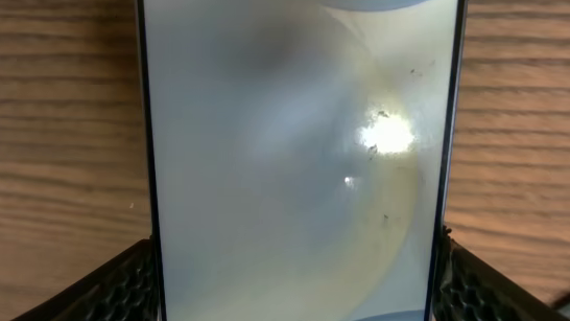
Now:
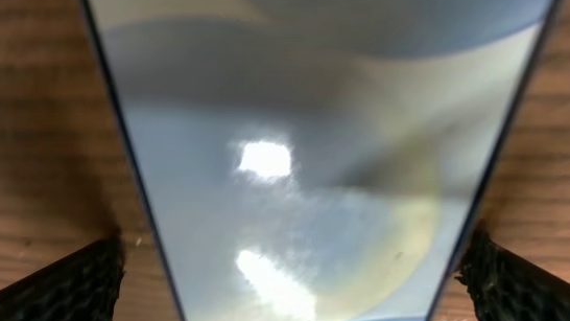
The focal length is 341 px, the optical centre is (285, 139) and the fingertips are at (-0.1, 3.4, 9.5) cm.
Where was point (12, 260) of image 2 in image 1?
[72, 205]
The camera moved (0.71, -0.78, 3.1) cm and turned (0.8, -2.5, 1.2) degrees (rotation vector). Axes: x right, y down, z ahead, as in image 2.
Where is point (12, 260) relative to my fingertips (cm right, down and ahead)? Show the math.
Same point in image 1: (72, 205)
Lens distortion: small
Corrected for the turn = (72, 205) rotated by (-0.8, 2.5, -1.2) degrees = (93, 212)
Parallax in x = 93 - 12 = 81 px
Pixels from centre = 93 - 285 = -192 px
Depth = (focal length * move right - pixels from centre * move ahead) / parallax = (341 * 0.71 - (-192) * 3.1) / 81 = (242.11 - (-595.2)) / 81 = 837.31 / 81 = 10.3 cm
Right of the camera: about -8.4 cm
Down from the camera: about 3.7 cm
Offset = (right, down, depth) - fingertips = (-8.4, 3.7, 10.3) - (-0.1, 3.4, 9.5) = (-8.3, 0.3, 0.8) cm
Between the fingers? no
